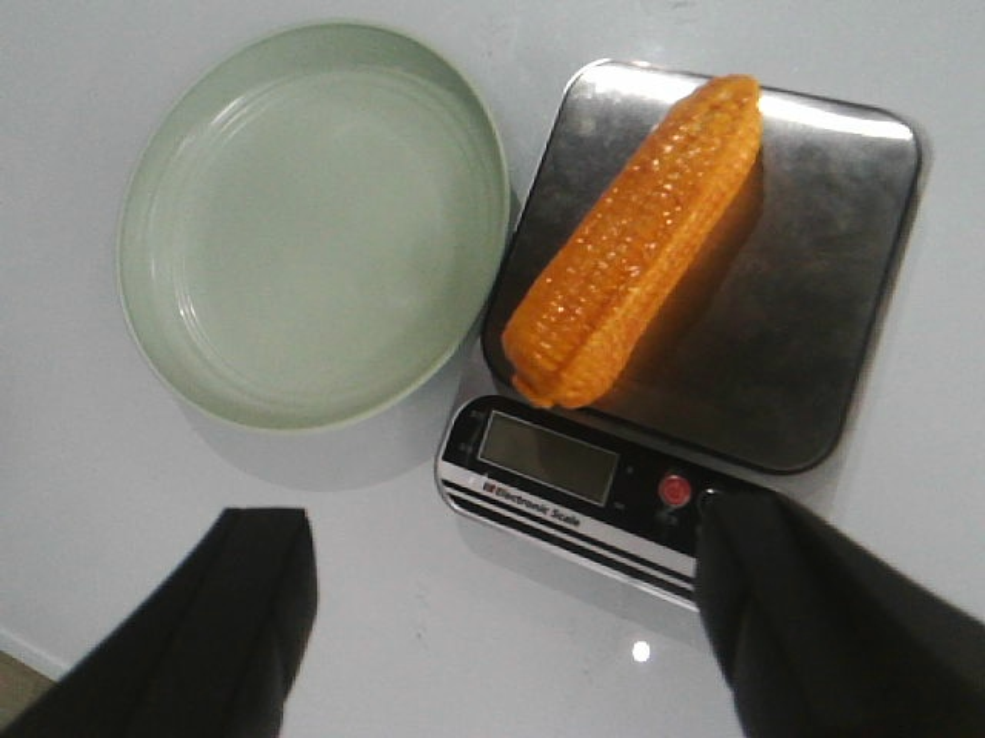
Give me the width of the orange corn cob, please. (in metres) That'd be about 0.038 m.
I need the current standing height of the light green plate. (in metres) It stands 0.024 m high.
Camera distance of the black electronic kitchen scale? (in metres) Looks like 0.274 m.
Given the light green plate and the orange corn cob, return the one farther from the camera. That would be the light green plate.
